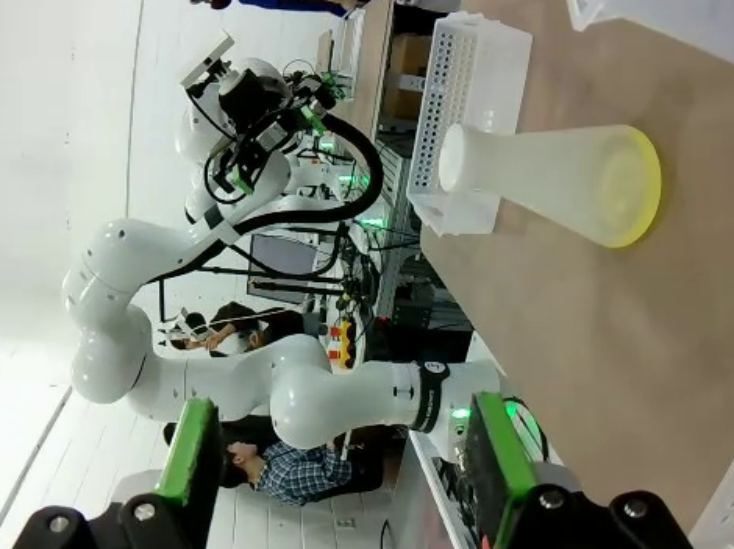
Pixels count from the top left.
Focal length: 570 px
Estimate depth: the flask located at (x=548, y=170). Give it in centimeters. ~41.0 centimeters
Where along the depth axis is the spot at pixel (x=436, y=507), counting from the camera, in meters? ~1.034 meters
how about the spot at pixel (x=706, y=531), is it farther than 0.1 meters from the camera yep
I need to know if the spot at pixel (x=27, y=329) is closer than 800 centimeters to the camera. yep
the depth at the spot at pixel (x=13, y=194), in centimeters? ~378.8 centimeters
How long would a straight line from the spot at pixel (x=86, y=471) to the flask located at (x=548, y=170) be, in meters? ~2.965 meters
